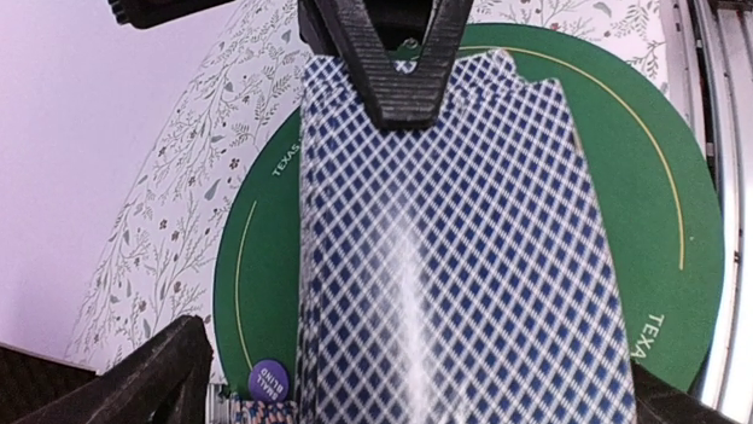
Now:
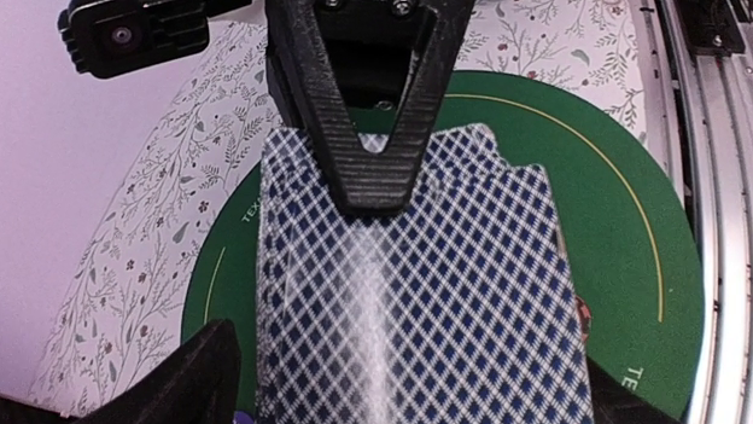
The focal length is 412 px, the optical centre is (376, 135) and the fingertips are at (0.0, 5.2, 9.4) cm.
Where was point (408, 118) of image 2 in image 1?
[434, 44]
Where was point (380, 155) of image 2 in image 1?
[410, 74]
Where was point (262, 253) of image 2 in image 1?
[305, 163]
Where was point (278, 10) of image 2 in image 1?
out of view
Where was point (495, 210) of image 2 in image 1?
[516, 119]
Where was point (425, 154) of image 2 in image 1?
[450, 76]
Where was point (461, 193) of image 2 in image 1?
[484, 107]
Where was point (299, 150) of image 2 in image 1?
[336, 75]
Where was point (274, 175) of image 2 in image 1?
[314, 96]
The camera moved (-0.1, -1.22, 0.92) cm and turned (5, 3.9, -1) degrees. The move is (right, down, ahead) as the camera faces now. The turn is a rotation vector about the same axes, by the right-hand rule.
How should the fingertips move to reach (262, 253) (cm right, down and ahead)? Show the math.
Match in image 1: (305, 163)
Lens distortion: too large to triangulate
Estimated depth: about 8.6 cm
Right of the camera: about -2.5 cm
Down from the camera: about 2.6 cm
Offset = (right, down, depth) - fingertips = (-2.5, 2.6, 8.6) - (0.0, 5.2, 9.4) = (-2.5, -2.6, -0.8) cm
Would the fingertips close on that exact spot? no
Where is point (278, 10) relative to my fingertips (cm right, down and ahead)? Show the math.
Match in image 1: out of view, so can't triangulate
Estimated depth: about 11.2 cm
Right of the camera: about -2.8 cm
Down from the camera: about -3.6 cm
Offset = (right, down, depth) - fingertips = (-2.8, -3.6, 11.2) - (0.0, 5.2, 9.4) = (-2.8, -8.8, 1.8) cm
Would the fingertips close on that exact spot? no
